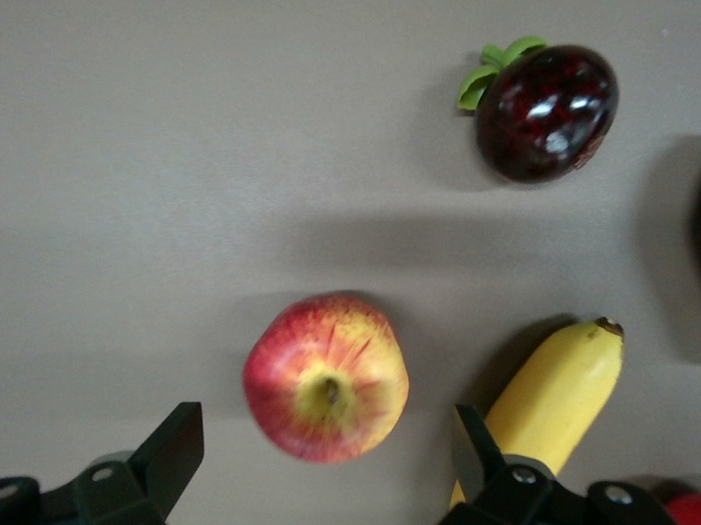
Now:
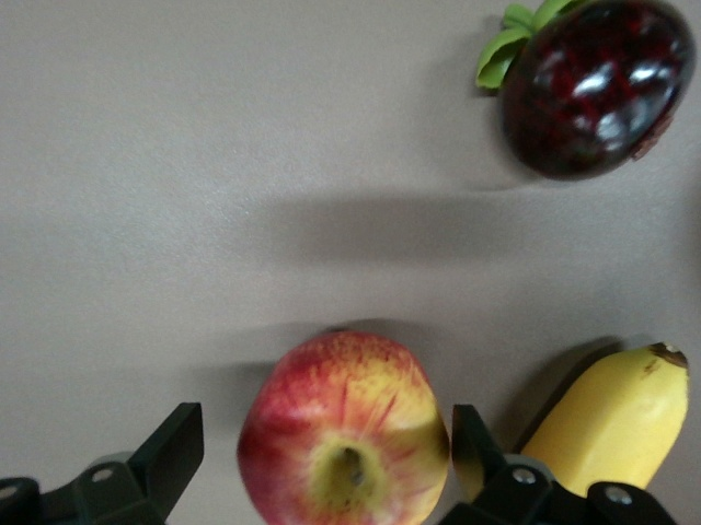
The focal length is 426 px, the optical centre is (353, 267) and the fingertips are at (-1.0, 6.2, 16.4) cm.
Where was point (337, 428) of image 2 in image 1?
[323, 357]
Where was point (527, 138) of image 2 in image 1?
[494, 150]
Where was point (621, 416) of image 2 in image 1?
[568, 372]
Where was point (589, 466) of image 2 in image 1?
[542, 411]
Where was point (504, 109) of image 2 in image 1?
[477, 128]
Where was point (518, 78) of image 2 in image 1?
[488, 104]
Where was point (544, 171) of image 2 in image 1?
[511, 176]
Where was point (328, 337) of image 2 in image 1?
[323, 296]
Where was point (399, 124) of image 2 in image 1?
[397, 136]
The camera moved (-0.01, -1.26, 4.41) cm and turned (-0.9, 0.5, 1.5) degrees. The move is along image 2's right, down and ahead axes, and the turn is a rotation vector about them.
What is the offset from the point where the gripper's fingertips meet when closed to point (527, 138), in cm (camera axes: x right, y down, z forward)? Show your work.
Same point in image 1: (494, 150)
Lens distortion: small
Corrected for the turn = (494, 150) rotated by (0.9, -0.5, -1.5) degrees = (487, 139)
Shift in x = 487 - 527 = -40 px
Pixels from centre = 487 - 353 = 134 px
Depth = (focal length × move right - pixels from centre × move ahead) / shift = (426 × (-0.01) - 134 × 4.41) / (-40) = (-4.26 - 590.94) / (-40) = -595.2 / (-40) = 14.9 cm
Right of the camera = (x - centre x) × depth / focal length = (527 - 353) × 14.9 / 426 = 6.1 cm
Down from the camera = (y - centre y) × depth / focal length = (138 - 267) × 14.9 / 426 = -4.5 cm
Offset = (right, down, depth) - fingertips = (6.1, -4.5, 14.9) - (-1.0, 6.2, 16.4) = (7.1, -10.7, -1.5) cm
Between the fingers? no
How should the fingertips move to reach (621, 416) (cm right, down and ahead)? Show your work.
Same point in image 1: (568, 372)
Lens distortion: small
Corrected for the turn = (568, 372) rotated by (0.9, -0.5, -1.5) degrees = (565, 359)
Shift in y = 359 - 416 = -57 px
Pixels from centre = 359 - 267 = 92 px
Depth = (focal length × move down - pixels from centre × move ahead) / shift = (426 × (-1.26) - 92 × 4.41) / (-57) = (-536.76 - 405.72) / (-57) = -942.48 / (-57) = 16.5 cm
Right of the camera ≈ 10.5 cm
Down from the camera ≈ 5.9 cm
Offset = (right, down, depth) - fingertips = (10.5, 5.9, 16.5) - (-1.0, 6.2, 16.4) = (11.5, -0.3, 0.1) cm
Between the fingers? no
